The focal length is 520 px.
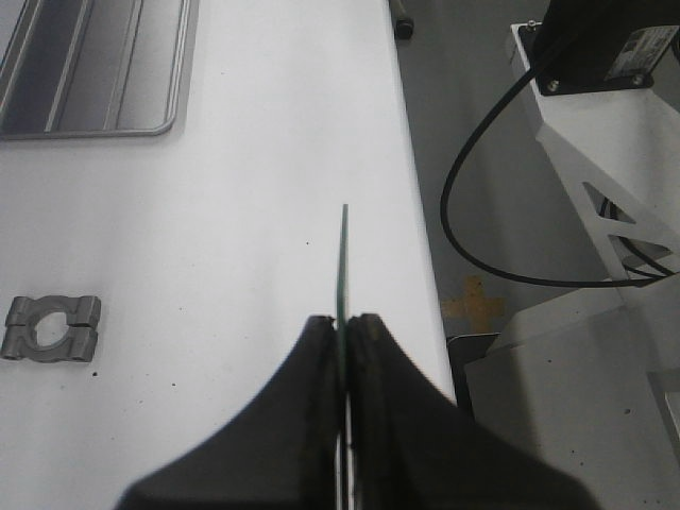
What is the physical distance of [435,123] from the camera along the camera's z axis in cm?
142.0

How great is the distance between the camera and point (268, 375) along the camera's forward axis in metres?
0.32

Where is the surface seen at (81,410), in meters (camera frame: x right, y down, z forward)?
(-0.151, 0.104, 0.306)

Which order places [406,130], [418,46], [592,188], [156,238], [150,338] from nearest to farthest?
[150,338], [156,238], [406,130], [592,188], [418,46]

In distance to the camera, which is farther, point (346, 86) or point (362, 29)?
point (362, 29)

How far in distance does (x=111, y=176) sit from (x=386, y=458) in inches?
14.43

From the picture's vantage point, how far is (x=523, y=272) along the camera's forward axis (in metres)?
1.20

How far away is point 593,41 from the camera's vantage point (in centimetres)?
38.5

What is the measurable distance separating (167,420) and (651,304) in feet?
1.55

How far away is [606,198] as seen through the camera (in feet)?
1.50

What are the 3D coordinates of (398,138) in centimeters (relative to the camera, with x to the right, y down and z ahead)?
(4.5, -7.2, 40.5)

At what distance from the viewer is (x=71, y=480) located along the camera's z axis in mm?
288

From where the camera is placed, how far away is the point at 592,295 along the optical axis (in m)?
0.74

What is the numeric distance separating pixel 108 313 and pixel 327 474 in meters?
0.30

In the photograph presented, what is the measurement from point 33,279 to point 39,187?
0.07 meters

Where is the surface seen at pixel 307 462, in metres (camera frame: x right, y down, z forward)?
(-0.004, 0.028, 0.063)

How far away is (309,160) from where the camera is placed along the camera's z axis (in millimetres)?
396

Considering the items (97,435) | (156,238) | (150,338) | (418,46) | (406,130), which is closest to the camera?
(97,435)

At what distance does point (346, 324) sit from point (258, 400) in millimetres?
40

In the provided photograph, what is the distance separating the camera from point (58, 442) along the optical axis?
29.7 centimetres

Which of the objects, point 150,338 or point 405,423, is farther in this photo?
point 150,338

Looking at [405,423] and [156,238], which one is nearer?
[405,423]

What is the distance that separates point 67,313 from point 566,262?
1120mm
